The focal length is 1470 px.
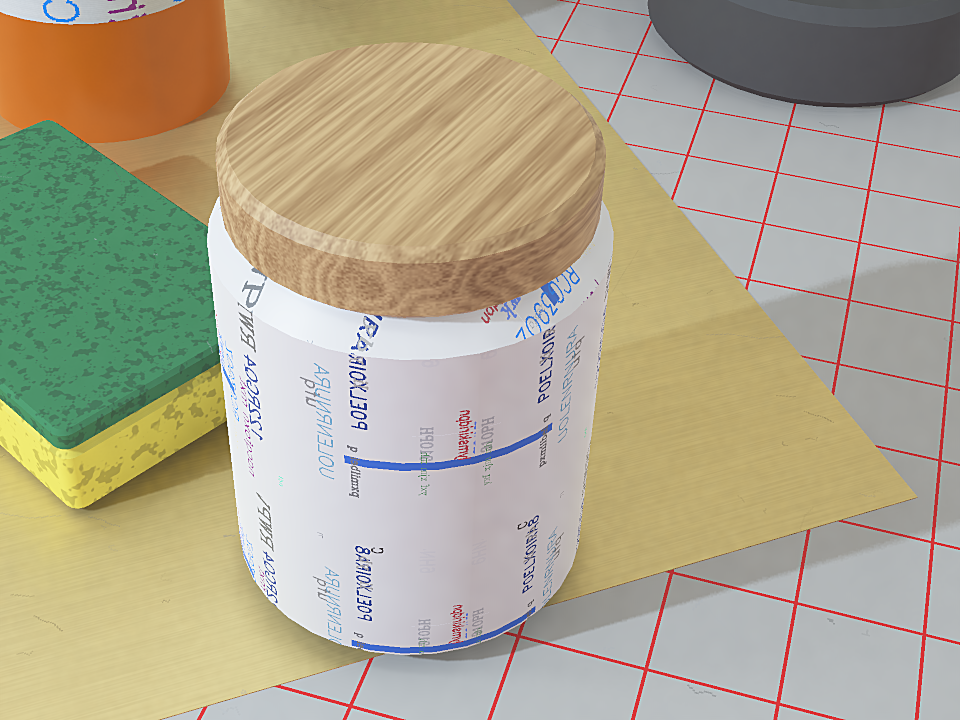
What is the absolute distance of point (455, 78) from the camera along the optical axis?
0.28 metres

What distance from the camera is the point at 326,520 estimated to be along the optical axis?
0.28 metres

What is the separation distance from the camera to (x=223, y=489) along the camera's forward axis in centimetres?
34.0

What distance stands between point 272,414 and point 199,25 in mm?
212

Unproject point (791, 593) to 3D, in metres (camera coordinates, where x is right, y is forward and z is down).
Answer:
(0.068, 0.323, 0.051)

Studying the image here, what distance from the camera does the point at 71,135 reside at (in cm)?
40.1

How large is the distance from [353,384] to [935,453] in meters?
0.17

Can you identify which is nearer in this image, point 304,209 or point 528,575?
point 304,209

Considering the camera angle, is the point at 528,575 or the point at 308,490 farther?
the point at 528,575

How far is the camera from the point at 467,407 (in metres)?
0.26

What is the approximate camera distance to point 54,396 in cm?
32.4

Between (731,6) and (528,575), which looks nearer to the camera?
(528,575)

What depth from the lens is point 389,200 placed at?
246mm

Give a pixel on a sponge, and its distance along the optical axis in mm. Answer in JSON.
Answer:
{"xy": [99, 318], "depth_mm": 344}

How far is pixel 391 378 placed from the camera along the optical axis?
249 mm

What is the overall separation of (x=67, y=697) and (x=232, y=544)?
0.05 meters

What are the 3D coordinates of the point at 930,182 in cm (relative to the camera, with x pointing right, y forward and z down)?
(13.6, 44.5, -5.4)

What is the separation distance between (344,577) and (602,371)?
113 mm
